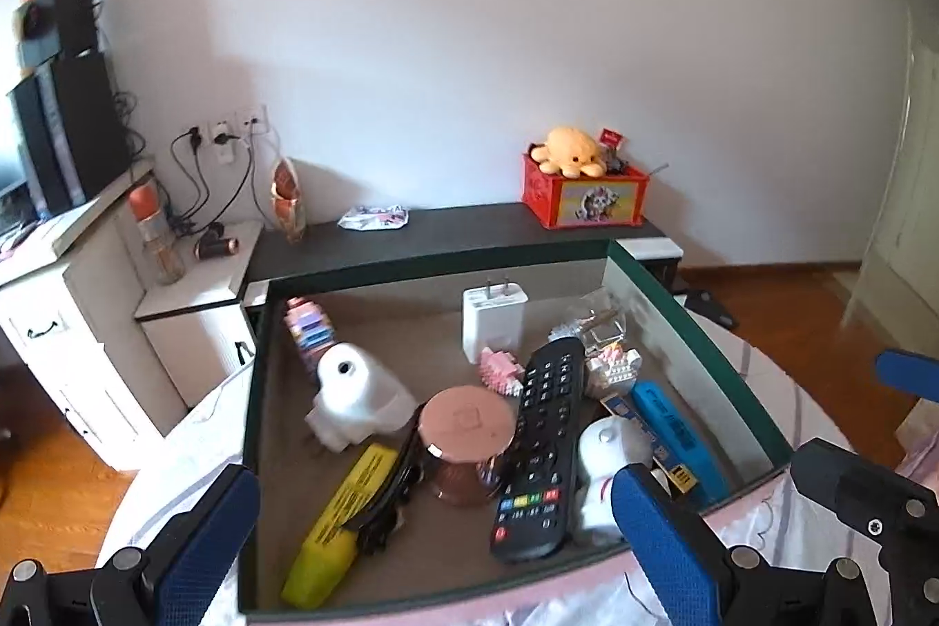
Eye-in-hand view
- Plotting raw top-origin pixel (x, y) centers on a standard y-up chart, which point sits nearer the chart's bottom, the pink lid or the white charger plug?
= the white charger plug
- If I add a logo on one half, which half makes it overlap the part of the blue case @ x=681, y=436, left or right?
= right
